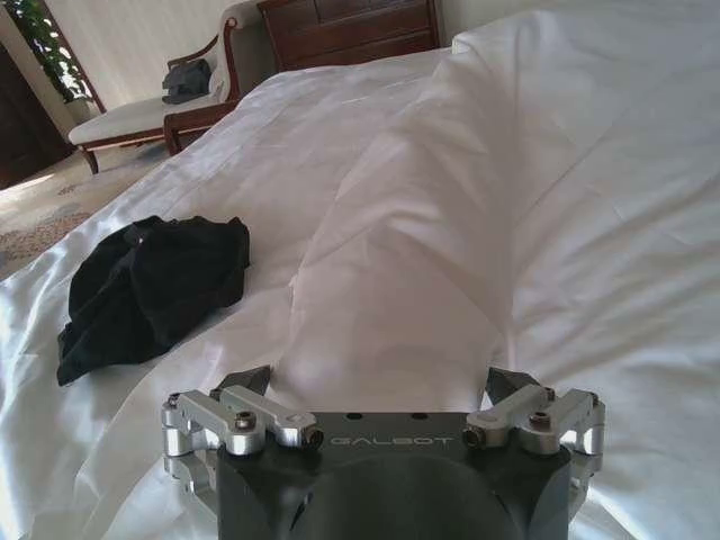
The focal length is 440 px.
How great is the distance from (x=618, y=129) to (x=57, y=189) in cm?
440.5

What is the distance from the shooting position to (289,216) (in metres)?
0.724

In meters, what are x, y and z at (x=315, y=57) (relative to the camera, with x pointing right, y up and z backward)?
(-0.273, 1.512, -3.079)

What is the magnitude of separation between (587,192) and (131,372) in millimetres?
523

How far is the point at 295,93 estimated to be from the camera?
1429 millimetres

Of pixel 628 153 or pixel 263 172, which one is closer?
pixel 628 153

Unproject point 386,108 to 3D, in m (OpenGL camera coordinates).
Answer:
(0.077, 0.396, -1.057)

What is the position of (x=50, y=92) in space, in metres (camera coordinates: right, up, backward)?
(-3.270, 1.939, -4.691)

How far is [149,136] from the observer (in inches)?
137.61

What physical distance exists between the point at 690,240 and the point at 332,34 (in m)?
3.090

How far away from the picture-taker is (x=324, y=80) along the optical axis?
1.486 meters

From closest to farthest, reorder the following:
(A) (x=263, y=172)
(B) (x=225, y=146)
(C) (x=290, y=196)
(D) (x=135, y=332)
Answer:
(D) (x=135, y=332) < (C) (x=290, y=196) < (A) (x=263, y=172) < (B) (x=225, y=146)

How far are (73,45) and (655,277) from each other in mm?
5044

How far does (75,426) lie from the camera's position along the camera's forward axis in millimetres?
439

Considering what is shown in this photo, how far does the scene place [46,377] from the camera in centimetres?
52.2

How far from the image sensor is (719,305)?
0.308m

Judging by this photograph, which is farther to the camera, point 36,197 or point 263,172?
point 36,197

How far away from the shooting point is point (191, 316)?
1.796ft

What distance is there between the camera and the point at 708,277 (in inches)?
12.78

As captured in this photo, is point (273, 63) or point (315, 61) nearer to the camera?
point (315, 61)

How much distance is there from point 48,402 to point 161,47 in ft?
13.651

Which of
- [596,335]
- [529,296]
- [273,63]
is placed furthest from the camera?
[273,63]

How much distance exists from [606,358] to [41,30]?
233.37 inches
